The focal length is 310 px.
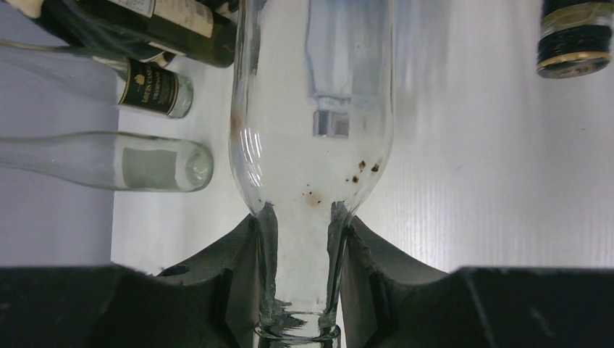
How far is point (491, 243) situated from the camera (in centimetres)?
24.3

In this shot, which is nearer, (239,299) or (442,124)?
(239,299)

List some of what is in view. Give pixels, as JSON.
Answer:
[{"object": "clear bottle", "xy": [313, 130]}]

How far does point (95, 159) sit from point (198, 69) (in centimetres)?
24.3

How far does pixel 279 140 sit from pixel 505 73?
22.9 centimetres

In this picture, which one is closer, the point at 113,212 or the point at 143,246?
the point at 143,246

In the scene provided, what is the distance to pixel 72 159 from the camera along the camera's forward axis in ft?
1.20

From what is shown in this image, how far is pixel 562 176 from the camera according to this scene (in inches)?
8.55

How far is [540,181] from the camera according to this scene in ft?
0.74

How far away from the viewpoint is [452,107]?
0.879 feet

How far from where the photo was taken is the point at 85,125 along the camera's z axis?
759 mm

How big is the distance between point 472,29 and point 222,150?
0.36 metres

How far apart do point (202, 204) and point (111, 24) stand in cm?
27.6

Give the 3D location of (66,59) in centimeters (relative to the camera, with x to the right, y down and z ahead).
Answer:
(-32.1, -15.6, 41.7)

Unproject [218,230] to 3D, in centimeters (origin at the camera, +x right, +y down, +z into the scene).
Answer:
(-13.3, 8.5, 47.8)

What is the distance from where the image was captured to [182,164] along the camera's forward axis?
0.46 meters

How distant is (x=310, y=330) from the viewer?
0.344 feet

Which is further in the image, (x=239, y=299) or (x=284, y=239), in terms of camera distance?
(x=284, y=239)
